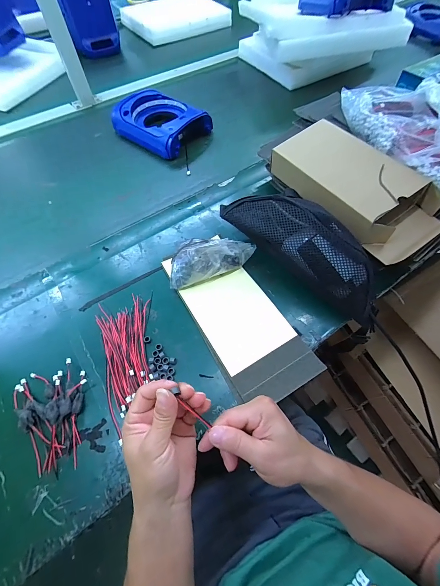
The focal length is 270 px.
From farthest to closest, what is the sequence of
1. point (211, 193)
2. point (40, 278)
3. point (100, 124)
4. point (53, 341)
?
point (100, 124) → point (211, 193) → point (40, 278) → point (53, 341)

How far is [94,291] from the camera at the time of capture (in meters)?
0.463

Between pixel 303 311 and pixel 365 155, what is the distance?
0.909 ft

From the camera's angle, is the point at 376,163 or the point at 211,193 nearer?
the point at 376,163

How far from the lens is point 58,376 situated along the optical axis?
0.382m

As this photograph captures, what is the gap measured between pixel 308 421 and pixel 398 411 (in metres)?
0.348

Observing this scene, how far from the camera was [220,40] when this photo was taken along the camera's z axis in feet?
3.229

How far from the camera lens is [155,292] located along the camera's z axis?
0.457 metres

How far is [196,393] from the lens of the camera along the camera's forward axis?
26.2 cm

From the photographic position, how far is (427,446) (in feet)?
2.129

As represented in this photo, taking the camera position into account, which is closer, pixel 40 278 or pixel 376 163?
pixel 376 163

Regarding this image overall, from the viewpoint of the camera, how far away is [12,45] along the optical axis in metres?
0.769

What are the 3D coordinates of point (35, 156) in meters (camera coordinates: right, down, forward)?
(-0.479, -0.354, 0.691)

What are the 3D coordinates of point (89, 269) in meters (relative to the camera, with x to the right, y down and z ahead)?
(-0.237, -0.042, 0.484)

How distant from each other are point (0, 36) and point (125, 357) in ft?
3.245

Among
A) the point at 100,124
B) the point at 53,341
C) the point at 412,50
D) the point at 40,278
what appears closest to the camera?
the point at 53,341

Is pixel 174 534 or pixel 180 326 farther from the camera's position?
pixel 180 326

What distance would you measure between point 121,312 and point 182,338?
0.112 meters

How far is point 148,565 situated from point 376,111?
678 mm

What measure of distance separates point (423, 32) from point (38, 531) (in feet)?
4.799

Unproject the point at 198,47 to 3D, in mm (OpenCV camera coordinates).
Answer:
(-76, -891, 967)

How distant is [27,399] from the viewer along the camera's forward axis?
14.40 inches

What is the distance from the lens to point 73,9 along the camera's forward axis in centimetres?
77.7
